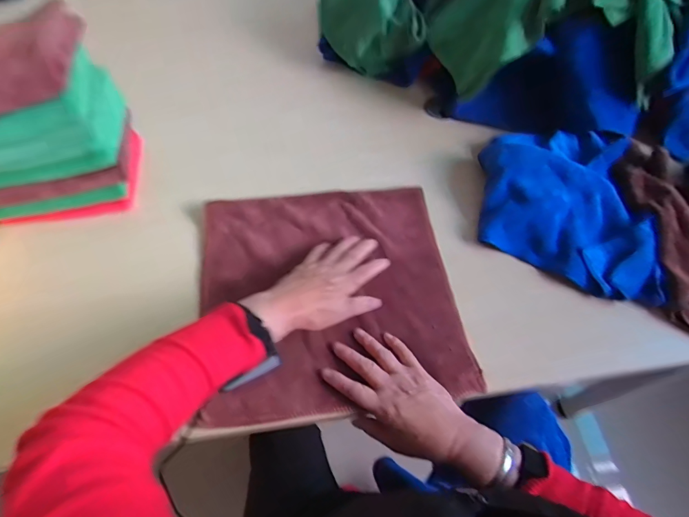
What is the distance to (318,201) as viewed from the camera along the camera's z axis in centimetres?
60.2

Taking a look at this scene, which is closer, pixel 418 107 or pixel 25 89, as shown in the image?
pixel 25 89

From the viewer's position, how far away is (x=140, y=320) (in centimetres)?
67.0

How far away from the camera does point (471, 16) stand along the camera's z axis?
667mm

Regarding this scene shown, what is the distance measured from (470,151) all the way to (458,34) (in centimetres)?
20.2

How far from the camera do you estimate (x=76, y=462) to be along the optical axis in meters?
0.25

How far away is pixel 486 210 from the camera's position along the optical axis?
600mm

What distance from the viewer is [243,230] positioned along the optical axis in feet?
1.87

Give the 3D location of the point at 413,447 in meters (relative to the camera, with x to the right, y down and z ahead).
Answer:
(0.073, 0.201, 0.428)

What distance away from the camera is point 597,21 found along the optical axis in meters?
0.62

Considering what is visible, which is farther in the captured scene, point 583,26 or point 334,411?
point 583,26

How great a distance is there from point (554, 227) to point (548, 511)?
1.222ft

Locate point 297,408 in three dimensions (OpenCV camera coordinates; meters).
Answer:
(-0.052, 0.167, 0.449)

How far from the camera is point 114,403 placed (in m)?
0.29

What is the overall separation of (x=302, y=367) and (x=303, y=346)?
0.083 ft

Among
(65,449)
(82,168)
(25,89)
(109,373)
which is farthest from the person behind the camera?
(82,168)

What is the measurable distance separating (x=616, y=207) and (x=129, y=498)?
683mm

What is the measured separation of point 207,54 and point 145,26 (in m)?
0.38

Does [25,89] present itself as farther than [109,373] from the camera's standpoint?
Yes

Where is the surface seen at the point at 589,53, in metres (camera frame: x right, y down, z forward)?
(0.382, -0.320, 0.628)

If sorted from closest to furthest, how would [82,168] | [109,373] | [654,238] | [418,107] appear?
[109,373] < [82,168] < [654,238] < [418,107]

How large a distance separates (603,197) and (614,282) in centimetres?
13.7

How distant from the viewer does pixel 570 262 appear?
1.847 feet
